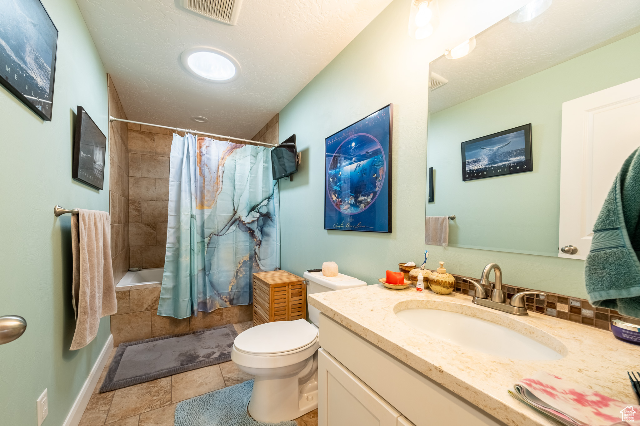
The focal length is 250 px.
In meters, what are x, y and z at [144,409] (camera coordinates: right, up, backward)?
(-1.02, -1.14, -1.42)

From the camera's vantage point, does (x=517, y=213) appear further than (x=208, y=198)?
No

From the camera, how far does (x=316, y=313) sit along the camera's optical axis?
1611mm

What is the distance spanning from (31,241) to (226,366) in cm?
145

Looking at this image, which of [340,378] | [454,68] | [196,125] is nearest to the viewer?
[340,378]

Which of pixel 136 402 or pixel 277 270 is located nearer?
pixel 136 402

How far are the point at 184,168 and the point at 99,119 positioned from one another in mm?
663

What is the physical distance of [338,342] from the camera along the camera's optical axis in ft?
2.77

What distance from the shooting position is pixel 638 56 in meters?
0.63

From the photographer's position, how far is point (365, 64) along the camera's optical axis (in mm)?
1581

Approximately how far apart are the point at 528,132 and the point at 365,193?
833mm

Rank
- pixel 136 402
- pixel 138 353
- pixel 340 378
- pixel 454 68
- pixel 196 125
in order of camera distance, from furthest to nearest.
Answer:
1. pixel 196 125
2. pixel 138 353
3. pixel 136 402
4. pixel 454 68
5. pixel 340 378

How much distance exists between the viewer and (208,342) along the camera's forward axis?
2.20 meters

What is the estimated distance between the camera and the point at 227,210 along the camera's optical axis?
248 centimetres

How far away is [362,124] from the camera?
1.55 meters

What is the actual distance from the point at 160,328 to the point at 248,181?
162cm

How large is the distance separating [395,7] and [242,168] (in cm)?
185

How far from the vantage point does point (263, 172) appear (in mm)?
2688

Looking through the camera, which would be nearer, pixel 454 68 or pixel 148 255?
pixel 454 68

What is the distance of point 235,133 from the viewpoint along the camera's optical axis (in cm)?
353

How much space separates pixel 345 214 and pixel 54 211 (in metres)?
1.50

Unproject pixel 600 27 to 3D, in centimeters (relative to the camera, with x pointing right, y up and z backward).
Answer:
(82, 54, -72)

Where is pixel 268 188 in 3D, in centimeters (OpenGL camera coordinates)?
(-56, 27, -271)
